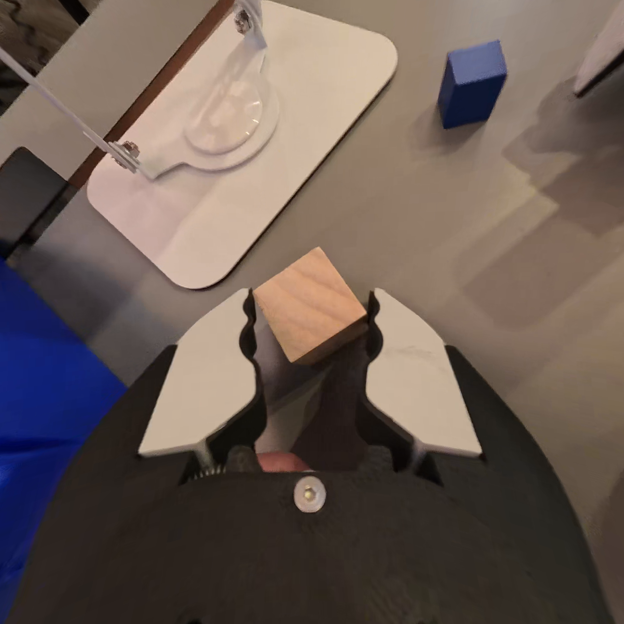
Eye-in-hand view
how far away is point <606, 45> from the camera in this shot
~12.1 centimeters.
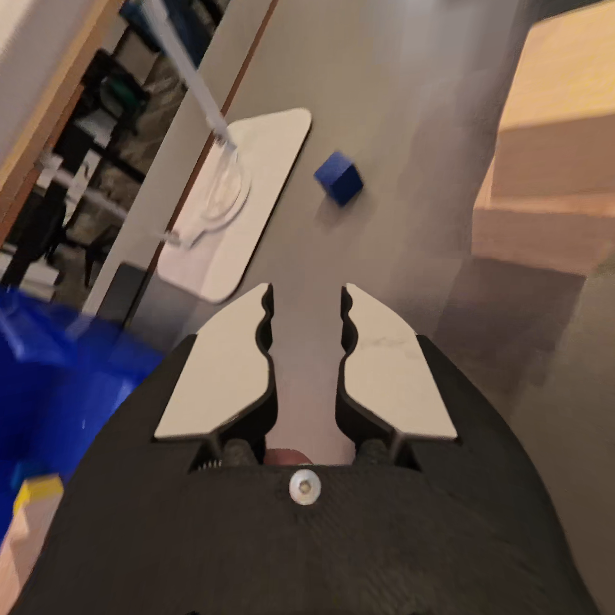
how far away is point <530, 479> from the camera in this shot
~5.4 centimeters.
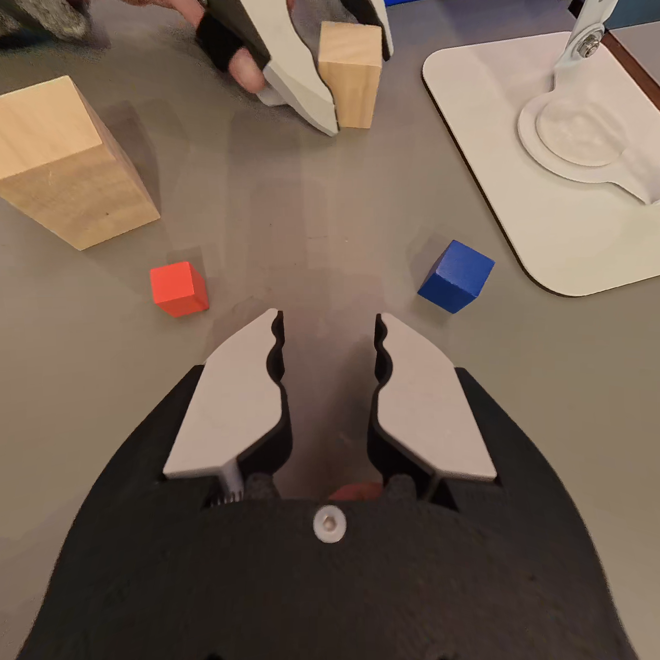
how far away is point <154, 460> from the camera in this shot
~6.4 centimeters.
